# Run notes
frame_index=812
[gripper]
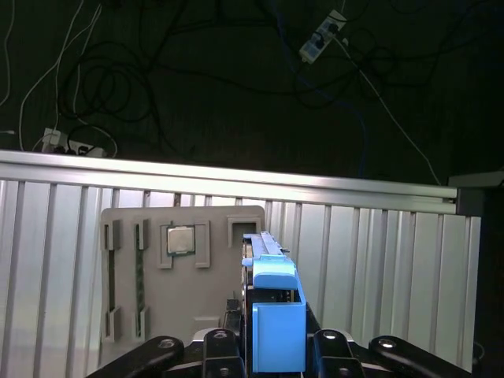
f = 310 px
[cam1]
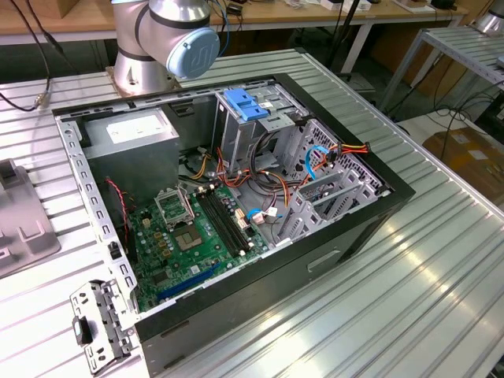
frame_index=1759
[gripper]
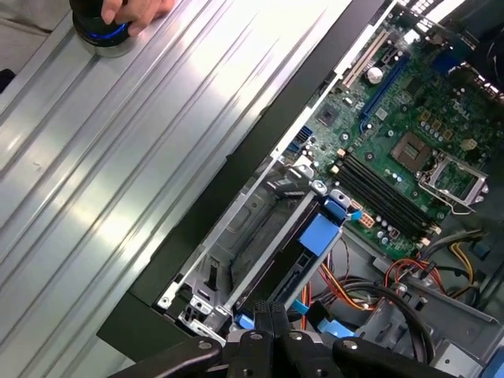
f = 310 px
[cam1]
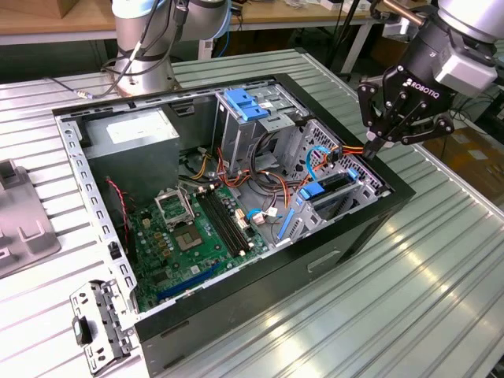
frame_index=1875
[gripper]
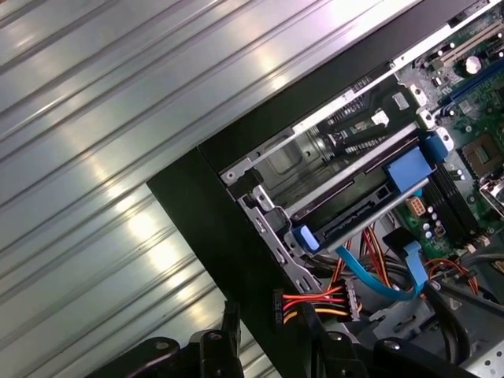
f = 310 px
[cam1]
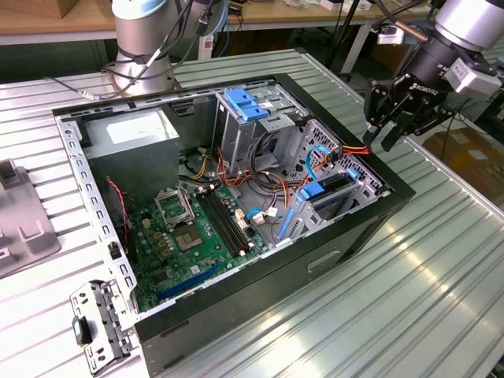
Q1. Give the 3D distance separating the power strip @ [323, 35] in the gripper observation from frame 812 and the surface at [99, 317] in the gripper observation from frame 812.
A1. Looks like 127.8 centimetres.

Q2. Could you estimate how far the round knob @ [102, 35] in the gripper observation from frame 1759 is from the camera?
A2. It's 34.1 centimetres away.

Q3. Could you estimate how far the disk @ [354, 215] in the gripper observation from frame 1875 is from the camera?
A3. Around 20.9 centimetres.

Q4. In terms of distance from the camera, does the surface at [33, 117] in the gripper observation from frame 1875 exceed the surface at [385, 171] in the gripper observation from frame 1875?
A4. Yes

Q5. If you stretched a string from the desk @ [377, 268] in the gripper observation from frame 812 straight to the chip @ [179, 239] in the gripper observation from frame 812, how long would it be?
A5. About 26.7 centimetres, straight-line.

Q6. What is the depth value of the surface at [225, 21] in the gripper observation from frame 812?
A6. Estimated at 124.7 centimetres.

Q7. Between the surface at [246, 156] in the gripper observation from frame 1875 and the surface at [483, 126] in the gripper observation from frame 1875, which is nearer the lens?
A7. The surface at [246, 156] in the gripper observation from frame 1875, I think.

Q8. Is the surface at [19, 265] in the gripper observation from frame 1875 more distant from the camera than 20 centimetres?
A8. Yes

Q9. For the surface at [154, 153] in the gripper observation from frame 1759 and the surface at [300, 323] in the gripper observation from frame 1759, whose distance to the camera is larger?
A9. The surface at [154, 153] in the gripper observation from frame 1759, I'd say.

